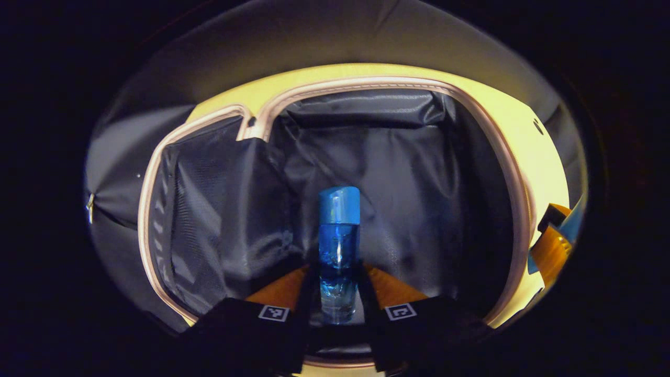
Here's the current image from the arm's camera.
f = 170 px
[request] Estimate depth: the surface at [352, 239]. (Unit: inches) No need to be exact.
[reply] 5 inches
[request] please estimate depth for the surface at [274, 81]
(Unit: inches) No need to be exact.
[reply] 10 inches
[request] Of the surface at [350, 121] and the surface at [239, 261], which has the smaller depth?
[reply] the surface at [239, 261]
[request] Depth order question: does the surface at [367, 89] come after the surface at [283, 140] going away from the camera?
[reply] no
[request] How far does the surface at [443, 268] lie from the point of view of this shot? (Unit: inches) No need to be exact.
[reply] 5 inches
[request] Judging from the image, how far is the surface at [274, 81] from the surface at [239, 261]? (Unit: inches) No need to be exact.
[reply] 13 inches
